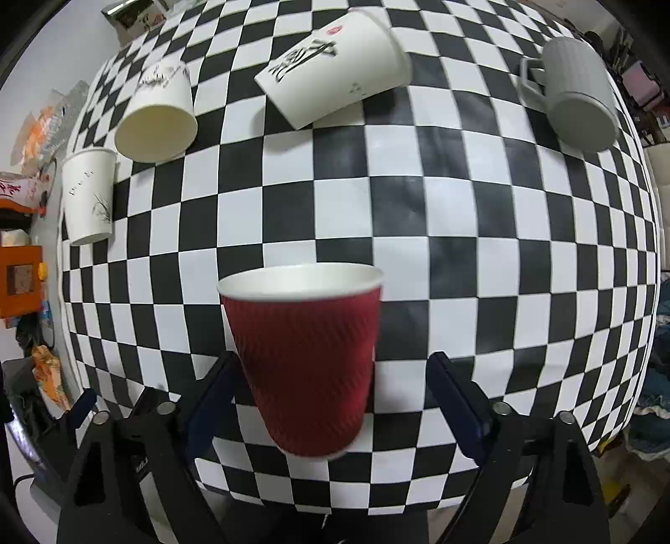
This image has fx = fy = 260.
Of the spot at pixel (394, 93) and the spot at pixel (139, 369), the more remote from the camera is the spot at pixel (139, 369).
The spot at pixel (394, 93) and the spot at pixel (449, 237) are 122 mm apart.
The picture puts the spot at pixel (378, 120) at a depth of 162 mm.
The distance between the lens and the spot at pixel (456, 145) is 158 mm.
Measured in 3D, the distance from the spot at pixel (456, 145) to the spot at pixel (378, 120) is 62 mm.
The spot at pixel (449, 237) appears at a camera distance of 165 mm.
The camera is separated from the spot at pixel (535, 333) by 163 mm.
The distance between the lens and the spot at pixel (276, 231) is 177 mm.
